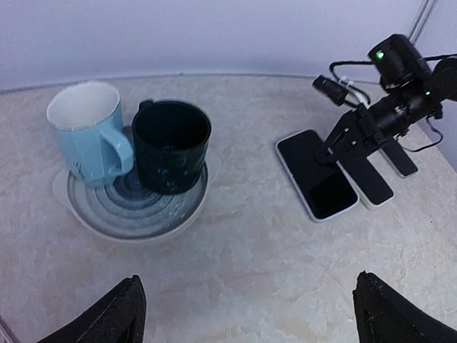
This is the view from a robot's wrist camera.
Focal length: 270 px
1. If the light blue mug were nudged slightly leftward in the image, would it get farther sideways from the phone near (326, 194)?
Yes.
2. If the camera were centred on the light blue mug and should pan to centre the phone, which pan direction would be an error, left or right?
Left.
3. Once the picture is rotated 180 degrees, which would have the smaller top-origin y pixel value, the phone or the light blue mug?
The phone.
